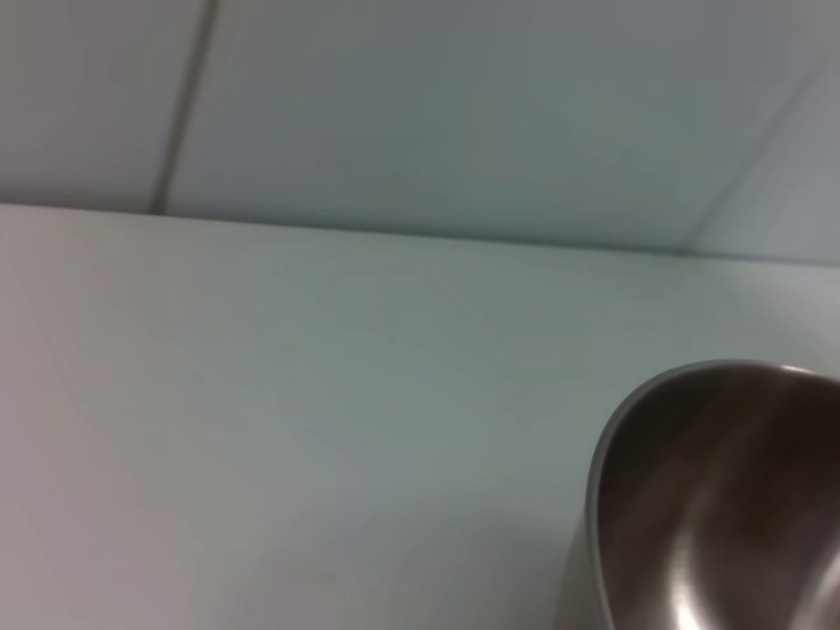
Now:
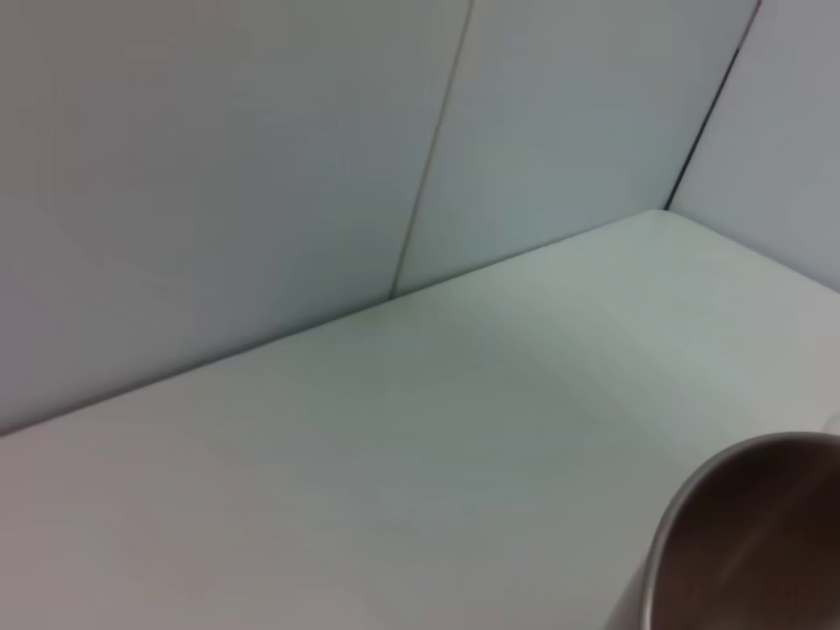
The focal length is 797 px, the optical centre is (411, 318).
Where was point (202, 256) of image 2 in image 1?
[585, 157]
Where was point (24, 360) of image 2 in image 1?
[457, 187]
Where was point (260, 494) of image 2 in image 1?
[585, 332]
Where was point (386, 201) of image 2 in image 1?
[718, 166]
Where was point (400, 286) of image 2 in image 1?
[694, 248]
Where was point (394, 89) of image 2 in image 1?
[764, 74]
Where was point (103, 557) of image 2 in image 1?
[486, 324]
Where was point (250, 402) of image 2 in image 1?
[578, 278]
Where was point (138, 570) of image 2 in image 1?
[508, 340]
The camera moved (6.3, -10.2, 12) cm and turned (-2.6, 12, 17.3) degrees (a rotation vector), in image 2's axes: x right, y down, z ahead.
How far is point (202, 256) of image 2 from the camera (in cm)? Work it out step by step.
Same point in image 1: (585, 157)
Lens distortion: small
Corrected for the turn = (585, 157) rotated by (2.6, -12, -17.3) degrees = (358, 103)
Shift in x = 358 - 202 = 156 px
Pixels from centre = 358 - 411 = -53 px
Depth = (focal length × move right - pixels from centre × move ahead) / shift = (797 × 6.3 - (-53) × 12) / 156 = (5021.1 - (-636)) / 156 = 5657.1 / 156 = 36.3 cm
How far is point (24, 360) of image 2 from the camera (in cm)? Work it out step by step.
Same point in image 1: (457, 187)
Lens distortion: small
Corrected for the turn = (457, 187) rotated by (2.6, -12, -17.3) degrees = (243, 165)
Shift in x = 243 - 24 = 219 px
Pixels from centre = 243 - 411 = -168 px
Depth = (focal length × move right - pixels from centre × move ahead) / shift = (797 × 6.3 - (-168) × 12) / 219 = (5021.1 - (-2016)) / 219 = 7037.1 / 219 = 32.1 cm
